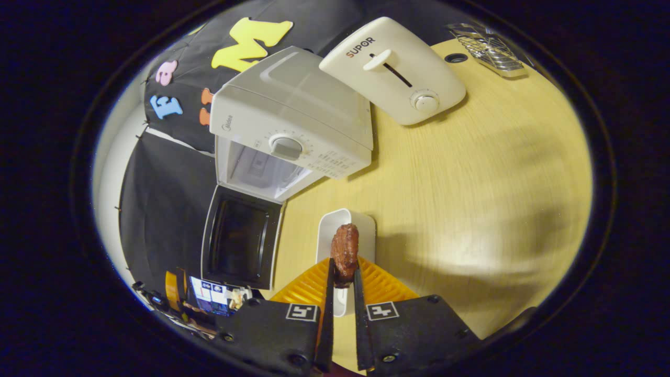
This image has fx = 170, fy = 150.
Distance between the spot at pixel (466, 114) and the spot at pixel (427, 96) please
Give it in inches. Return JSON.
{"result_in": 2.5}

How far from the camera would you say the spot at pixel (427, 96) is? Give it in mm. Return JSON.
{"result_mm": 147}

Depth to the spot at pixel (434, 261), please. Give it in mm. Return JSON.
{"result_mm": 132}

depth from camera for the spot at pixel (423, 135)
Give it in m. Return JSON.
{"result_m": 0.199}

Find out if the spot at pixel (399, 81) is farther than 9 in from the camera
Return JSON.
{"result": false}

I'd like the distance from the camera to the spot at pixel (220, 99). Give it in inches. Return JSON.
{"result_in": 4.7}

